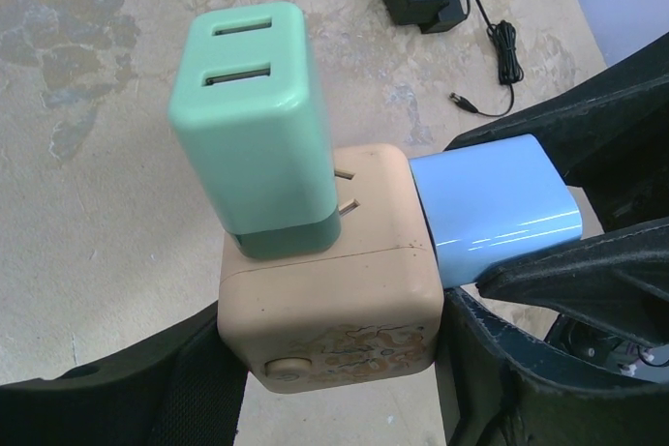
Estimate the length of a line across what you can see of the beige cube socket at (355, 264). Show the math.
True size ≈ 5.2 cm
Edges: (220, 288), (433, 251)
Size in the image = √((433 − 220)² + (288 − 251)²) = 216 px
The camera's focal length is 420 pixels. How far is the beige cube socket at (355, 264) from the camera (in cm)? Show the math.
Distance = focal length × true size / size in the image = 420 × 5.2 / 216 = 10.1 cm
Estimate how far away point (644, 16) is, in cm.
53.7
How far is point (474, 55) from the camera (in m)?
0.409
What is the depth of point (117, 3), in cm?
23.7
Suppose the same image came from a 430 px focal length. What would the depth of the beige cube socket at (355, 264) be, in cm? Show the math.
Distance = focal length × true size / size in the image = 430 × 5.2 / 216 = 10.4 cm
